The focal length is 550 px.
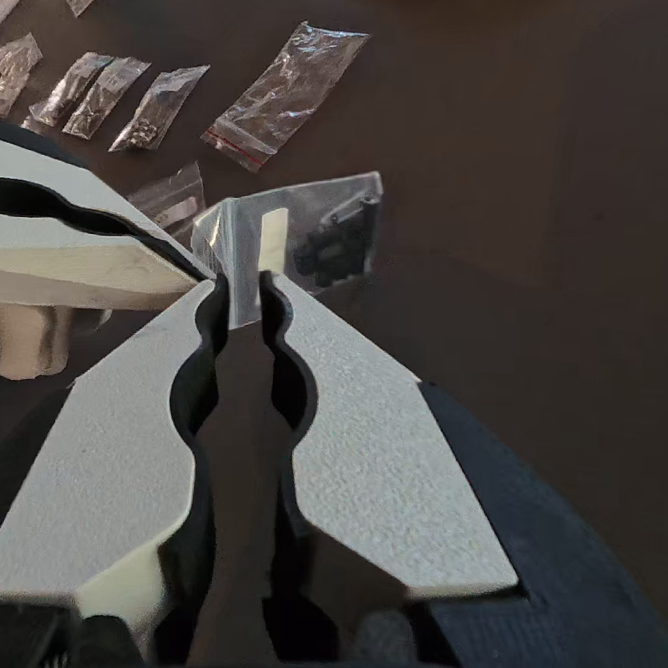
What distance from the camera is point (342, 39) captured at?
247 millimetres

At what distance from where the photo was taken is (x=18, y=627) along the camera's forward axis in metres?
0.056

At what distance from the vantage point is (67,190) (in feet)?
0.513

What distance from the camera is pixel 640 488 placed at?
0.130 metres

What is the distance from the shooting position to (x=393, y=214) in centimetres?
19.0

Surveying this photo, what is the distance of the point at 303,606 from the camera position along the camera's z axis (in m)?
0.143

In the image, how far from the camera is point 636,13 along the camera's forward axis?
189 millimetres

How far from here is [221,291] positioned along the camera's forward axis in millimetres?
123

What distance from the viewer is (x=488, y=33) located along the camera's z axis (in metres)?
0.211
